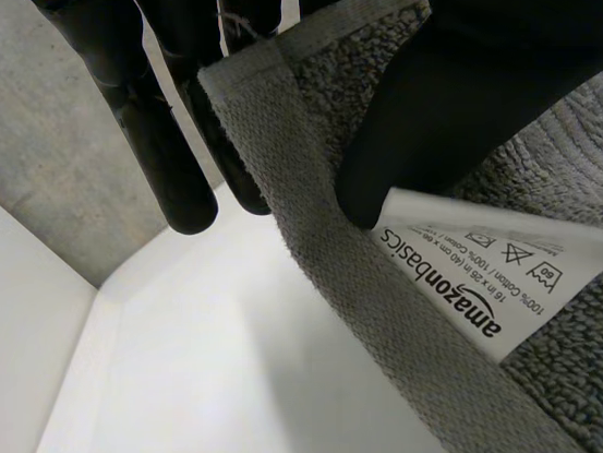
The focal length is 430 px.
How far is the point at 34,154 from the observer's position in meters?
0.509

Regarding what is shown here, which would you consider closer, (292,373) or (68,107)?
(292,373)

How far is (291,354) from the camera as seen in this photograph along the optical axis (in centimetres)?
23.9

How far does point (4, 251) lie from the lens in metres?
0.455

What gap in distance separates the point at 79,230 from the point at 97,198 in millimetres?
49

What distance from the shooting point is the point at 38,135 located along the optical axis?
50.4 cm

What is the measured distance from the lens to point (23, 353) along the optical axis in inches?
14.82

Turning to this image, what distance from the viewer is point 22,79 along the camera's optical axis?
18.99 inches

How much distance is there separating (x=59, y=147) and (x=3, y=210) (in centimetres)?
9.6

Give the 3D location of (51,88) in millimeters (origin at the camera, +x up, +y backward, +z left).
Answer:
(158, -492, 286)

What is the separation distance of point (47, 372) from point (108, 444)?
0.156 meters

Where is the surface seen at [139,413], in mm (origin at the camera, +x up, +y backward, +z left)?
(-119, -275, 103)

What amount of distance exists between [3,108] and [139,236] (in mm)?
208

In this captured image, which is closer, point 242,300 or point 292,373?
point 292,373

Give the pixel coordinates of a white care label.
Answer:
(486, 282)

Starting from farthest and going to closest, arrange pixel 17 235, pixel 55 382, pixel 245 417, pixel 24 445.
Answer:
pixel 17 235, pixel 55 382, pixel 24 445, pixel 245 417

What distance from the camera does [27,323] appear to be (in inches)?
15.98

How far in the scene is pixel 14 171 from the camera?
0.510 m
